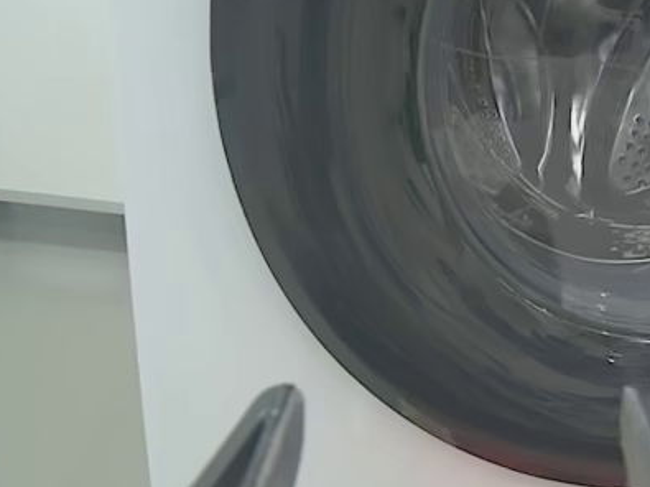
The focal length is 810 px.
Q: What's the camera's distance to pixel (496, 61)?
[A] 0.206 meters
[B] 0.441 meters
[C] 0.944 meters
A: [B] 0.441 meters
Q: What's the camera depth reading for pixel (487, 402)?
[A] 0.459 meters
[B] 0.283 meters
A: [A] 0.459 meters
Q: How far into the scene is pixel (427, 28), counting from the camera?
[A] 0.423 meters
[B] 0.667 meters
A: [A] 0.423 meters
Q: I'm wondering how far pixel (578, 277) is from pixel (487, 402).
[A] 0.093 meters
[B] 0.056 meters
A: [A] 0.093 meters
